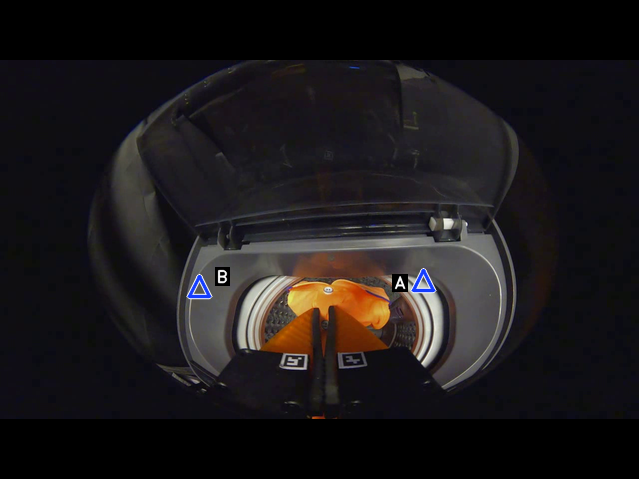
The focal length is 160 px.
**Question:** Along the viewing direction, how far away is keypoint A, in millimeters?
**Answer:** 161 millimetres

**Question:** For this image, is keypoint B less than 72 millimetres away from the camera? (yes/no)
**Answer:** no

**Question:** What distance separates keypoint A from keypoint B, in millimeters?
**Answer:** 279 millimetres

